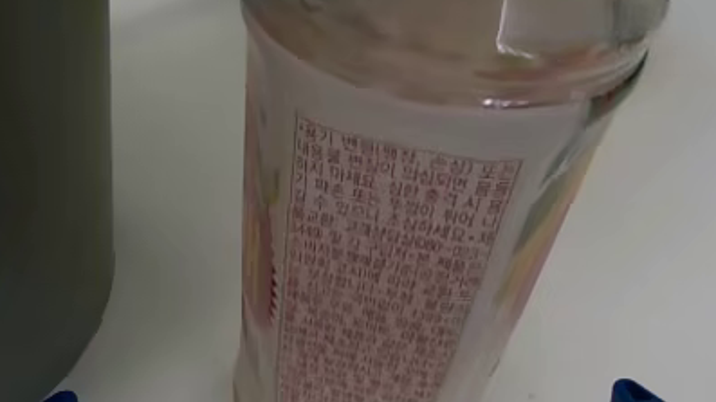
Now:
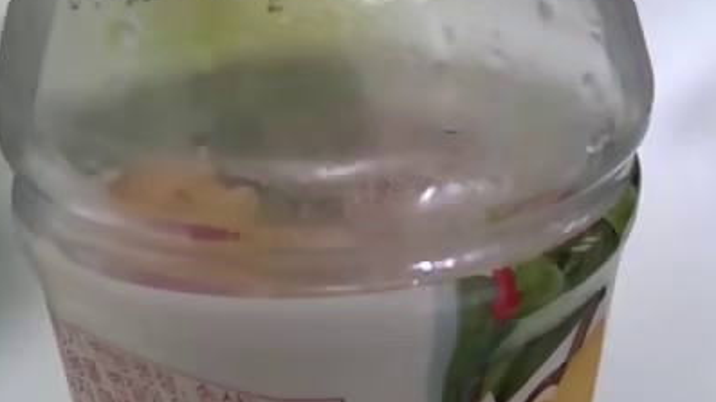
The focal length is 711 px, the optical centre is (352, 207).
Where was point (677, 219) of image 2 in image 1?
out of view
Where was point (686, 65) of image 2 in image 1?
out of view
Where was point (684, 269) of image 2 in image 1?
out of view
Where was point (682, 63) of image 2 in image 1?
out of view
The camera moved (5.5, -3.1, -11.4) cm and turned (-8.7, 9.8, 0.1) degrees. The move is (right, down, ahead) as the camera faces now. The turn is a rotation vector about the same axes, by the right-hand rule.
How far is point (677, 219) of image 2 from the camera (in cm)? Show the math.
Match in image 1: out of view, so can't triangulate
Depth by eye ≈ 46.4 cm
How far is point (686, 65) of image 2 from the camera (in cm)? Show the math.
Match in image 1: out of view, so can't triangulate
Depth by eye ≈ 57.7 cm
